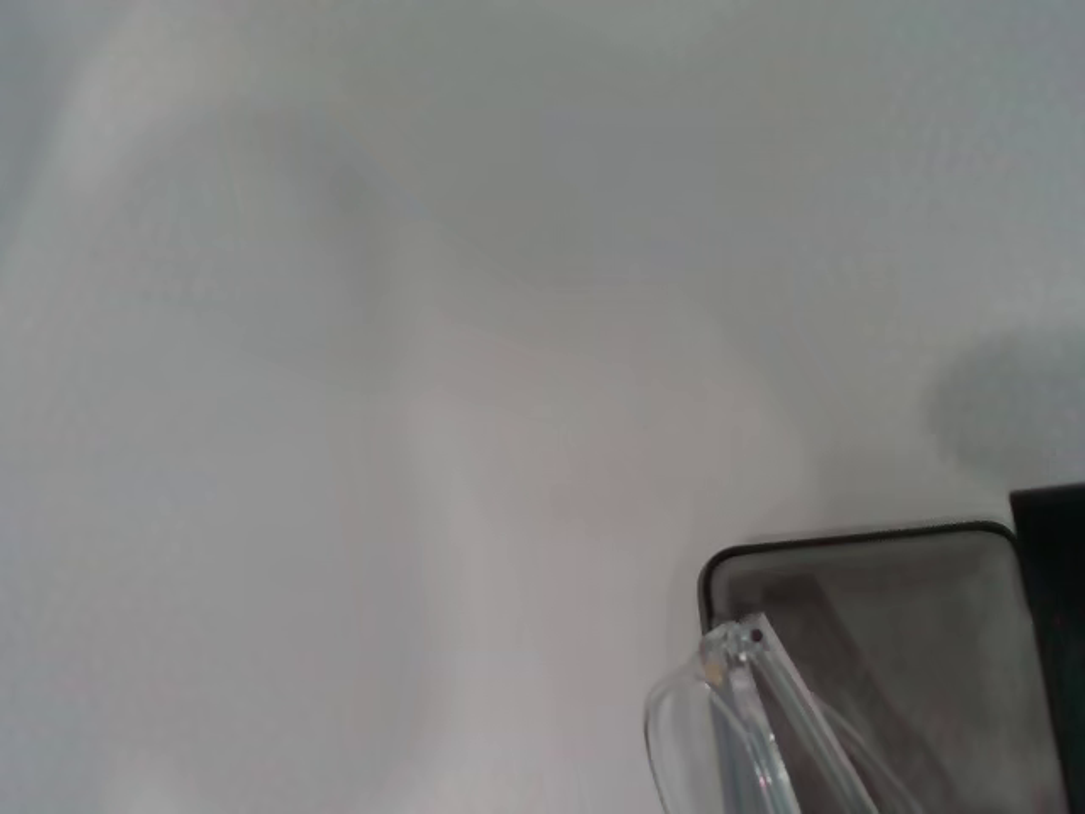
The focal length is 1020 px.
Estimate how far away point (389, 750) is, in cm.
24.3
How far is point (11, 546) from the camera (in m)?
0.26
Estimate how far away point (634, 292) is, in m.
0.26
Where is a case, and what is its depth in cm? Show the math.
Position in the image: (882, 585)
Edges: (864, 532), (891, 774)
Apparent size = √((891 - 864)² + (774 - 532)²) = 244 px
Physical size ≈ 5.3 cm
Distance from the camera = focal length × physical size / apparent size = 1020 × 5.3 / 244 = 22.2 cm
